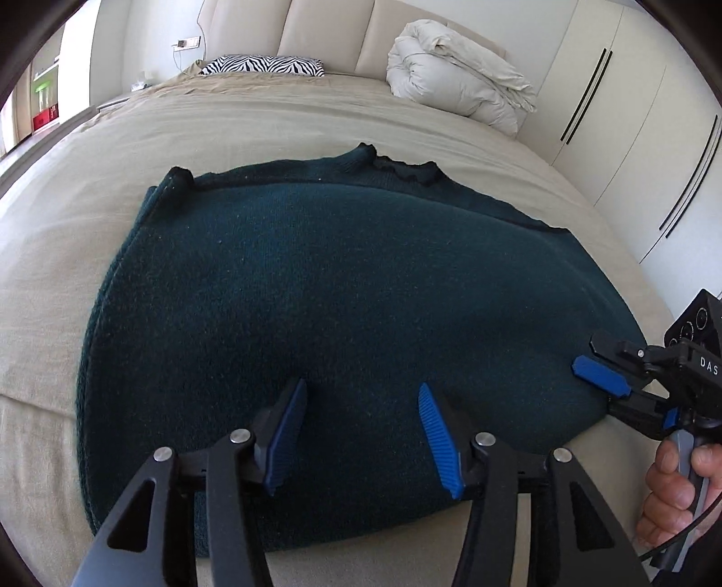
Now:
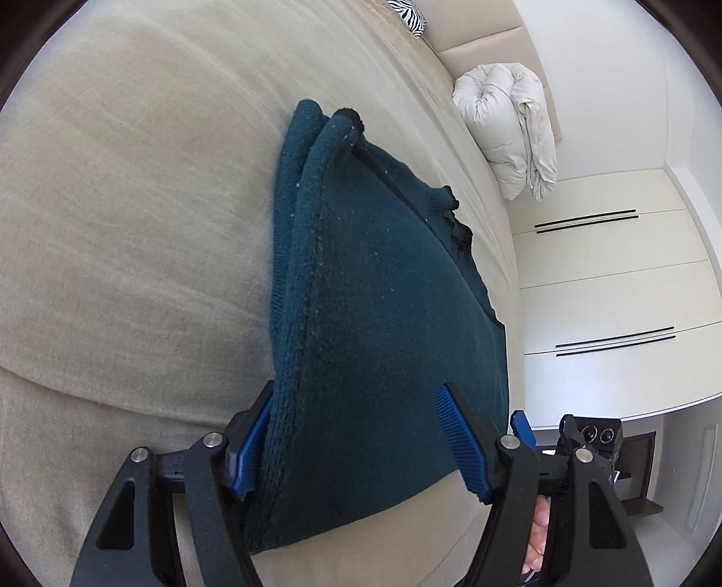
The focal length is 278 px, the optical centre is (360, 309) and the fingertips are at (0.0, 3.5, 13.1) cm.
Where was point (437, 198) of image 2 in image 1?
[347, 159]
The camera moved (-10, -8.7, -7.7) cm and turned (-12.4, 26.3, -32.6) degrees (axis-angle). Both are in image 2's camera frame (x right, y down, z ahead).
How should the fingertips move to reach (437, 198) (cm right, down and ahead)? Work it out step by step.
Same point in image 1: (347, 159)
Lens distortion: large, but it mostly cancels out here
With the camera's turn undone = (347, 159) rotated by (12.4, -26.3, 32.6) degrees = (330, 41)
Parallax in y = 41 - 198 = -157 px
Pixels from centre = 41 - 309 = -268 px
Depth = (focal length × move down - pixels from centre × move ahead) / parallax = (278 × (-8.7) - (-268) × (-7.7)) / (-157) = (-2418.6 - 2063.6) / (-157) = -4482.2 / (-157) = 28.5 cm
Right of the camera ≈ 8.7 cm
Down from the camera ≈ -12.5 cm
Offset = (right, down, depth) - fingertips = (8.7, -12.5, 28.5) - (0.0, 3.5, 13.1) = (8.7, -16.0, 15.4) cm
Between the fingers? no
